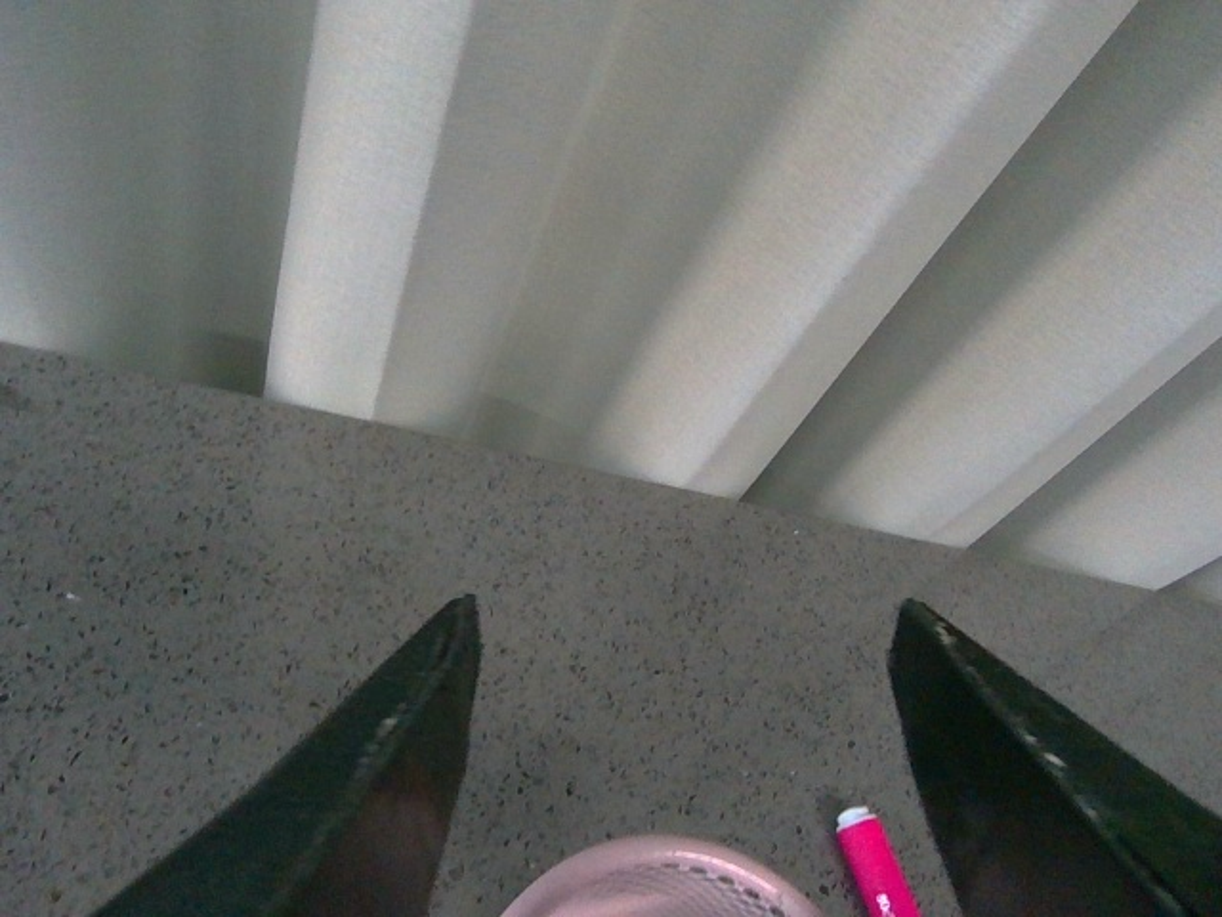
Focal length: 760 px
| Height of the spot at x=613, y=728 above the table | 0 millimeters. |
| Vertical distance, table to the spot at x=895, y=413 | 71 millimeters. |
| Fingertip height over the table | 162 millimeters. |
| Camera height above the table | 236 millimeters. |
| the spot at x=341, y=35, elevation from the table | 155 millimeters. |
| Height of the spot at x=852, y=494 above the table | 15 millimeters. |
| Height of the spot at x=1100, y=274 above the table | 176 millimeters. |
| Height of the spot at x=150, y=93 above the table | 108 millimeters. |
